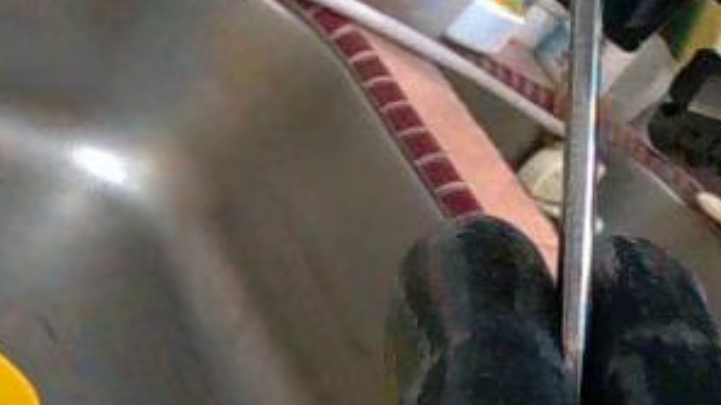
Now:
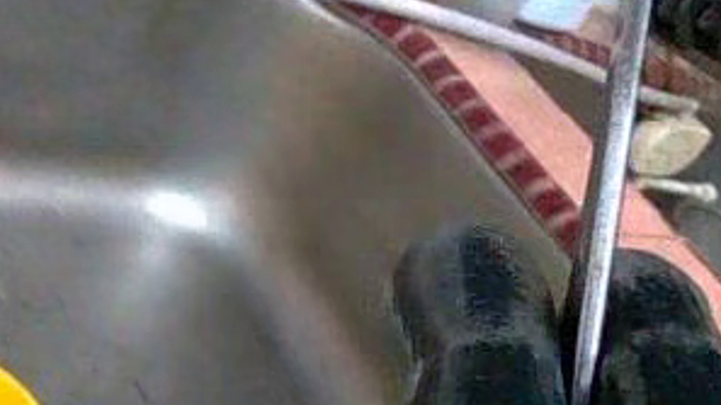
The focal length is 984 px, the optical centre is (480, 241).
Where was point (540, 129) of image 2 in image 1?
[456, 137]
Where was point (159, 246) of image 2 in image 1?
[76, 194]
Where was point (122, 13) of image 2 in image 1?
out of view
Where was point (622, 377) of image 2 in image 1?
on the gripper
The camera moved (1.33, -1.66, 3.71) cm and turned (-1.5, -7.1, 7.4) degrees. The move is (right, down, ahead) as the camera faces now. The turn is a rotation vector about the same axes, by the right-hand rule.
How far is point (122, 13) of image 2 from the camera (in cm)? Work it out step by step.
Same point in image 1: out of view, so can't triangulate
Depth by eye ≈ 42.2 cm
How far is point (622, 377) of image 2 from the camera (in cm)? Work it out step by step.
Same point in image 1: it moves with the camera, so can't triangulate
Depth by eye ≈ 7.5 cm
